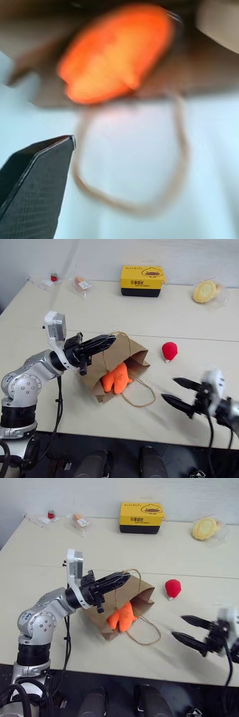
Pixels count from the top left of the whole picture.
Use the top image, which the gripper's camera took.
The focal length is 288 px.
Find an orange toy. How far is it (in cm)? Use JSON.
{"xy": [116, 52], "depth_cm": 23.1}
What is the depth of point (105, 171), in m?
0.200
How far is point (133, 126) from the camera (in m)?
0.222
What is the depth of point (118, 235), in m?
0.164
